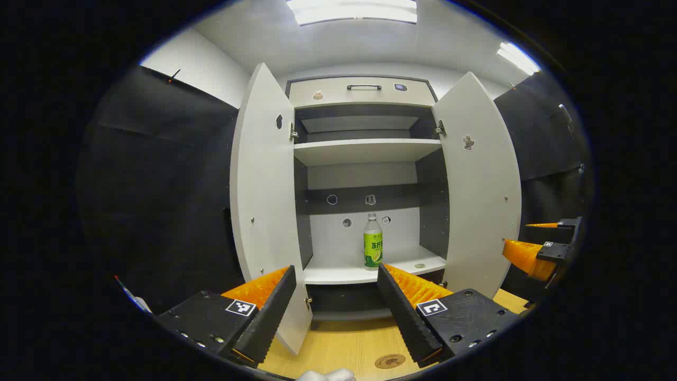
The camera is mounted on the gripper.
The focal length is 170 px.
Prompt: Could you estimate how far the point at (469, 258) is from the camera?
1. 49.2 centimeters
2. 30.8 centimeters
3. 19.3 centimeters
4. 78.5 centimeters
Response: 2

Prompt: Figure out whether the point at (321, 160) or the point at (377, 68) is nearer the camera.
1. the point at (377, 68)
2. the point at (321, 160)
Response: 2

Prompt: Roughly how far is the point at (403, 257) from the point at (377, 68) in the actual scene?
1. 43.8 centimeters
2. 193.9 centimeters
3. 92.2 centimeters
Response: 2

Prompt: which one is more distant the point at (431, 96) or the point at (403, 257)
1. the point at (403, 257)
2. the point at (431, 96)
Response: 1

Prompt: How far is the point at (321, 160) located from the point at (438, 227)?
1. 25.6 centimeters
2. 51.0 centimeters
3. 12.9 centimeters
Response: 2

Prompt: Is the point at (438, 227) more than 100 centimeters from where the picture was taken?
1. Yes
2. No
Response: 2

